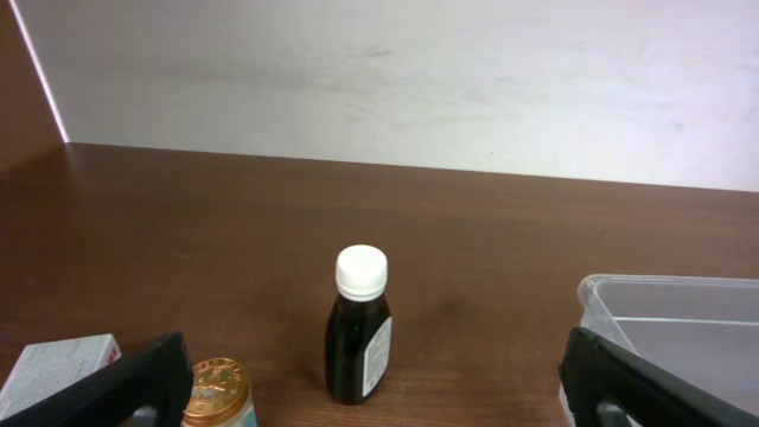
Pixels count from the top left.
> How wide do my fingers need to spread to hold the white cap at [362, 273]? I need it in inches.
1.1in
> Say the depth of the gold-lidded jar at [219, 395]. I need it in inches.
8.2in
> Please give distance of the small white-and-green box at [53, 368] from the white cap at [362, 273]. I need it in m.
0.207m
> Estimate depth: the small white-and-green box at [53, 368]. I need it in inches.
9.5in
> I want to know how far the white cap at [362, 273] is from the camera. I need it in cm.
21.6cm
